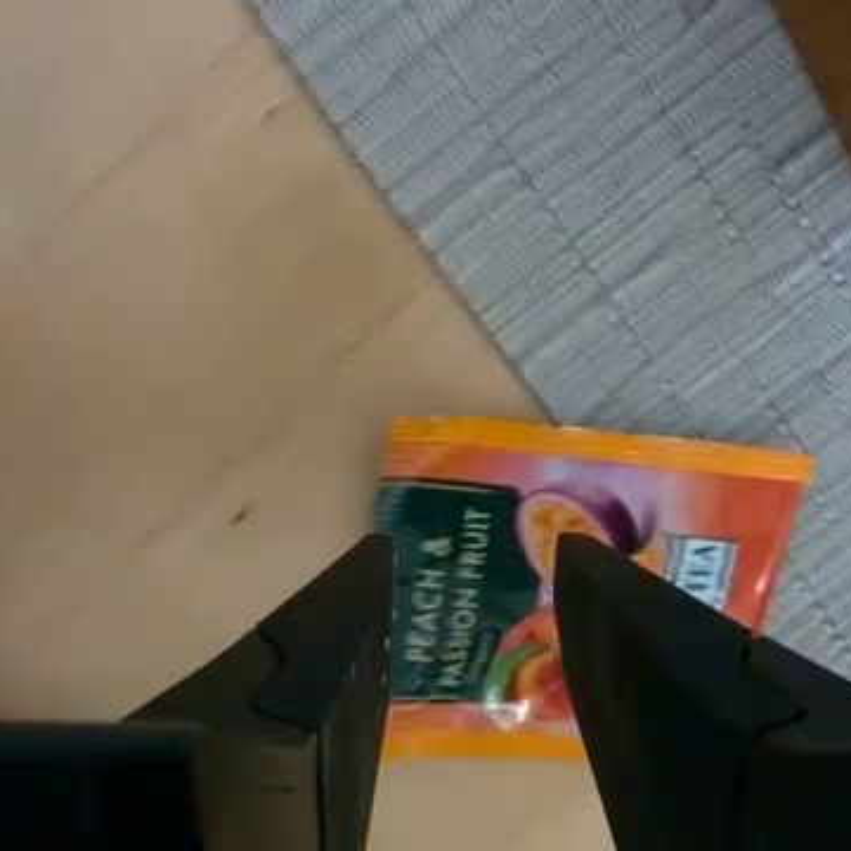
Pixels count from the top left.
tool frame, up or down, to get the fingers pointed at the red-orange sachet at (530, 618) In the end effector's frame, pointing straight at the red-orange sachet at (530, 618) requires the gripper to move down.
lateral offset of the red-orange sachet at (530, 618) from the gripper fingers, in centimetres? With respect to the gripper tips, the lateral displacement of the red-orange sachet at (530, 618) is 1.7 cm to the right.
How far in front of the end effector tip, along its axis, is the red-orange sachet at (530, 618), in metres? The approach-axis offset between the TCP and the red-orange sachet at (530, 618) is 0.020 m.
